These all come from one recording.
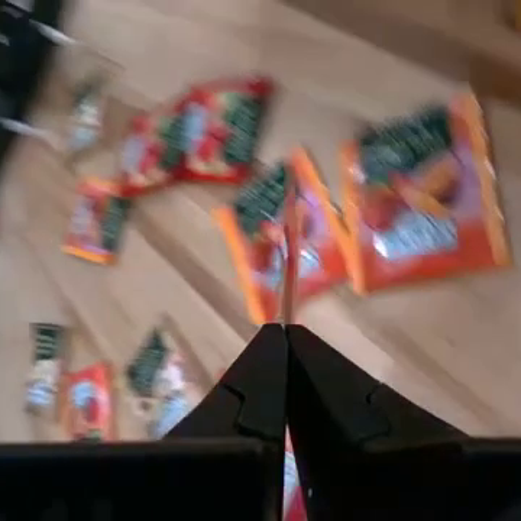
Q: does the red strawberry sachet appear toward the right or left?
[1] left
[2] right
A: [2] right
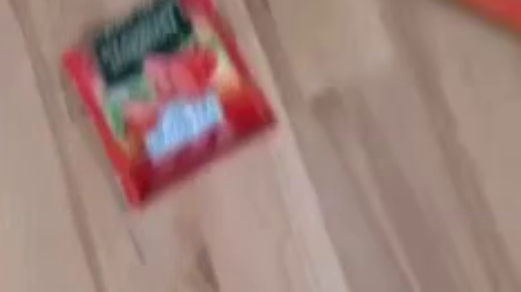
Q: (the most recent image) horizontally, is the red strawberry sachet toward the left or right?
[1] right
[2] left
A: [2] left
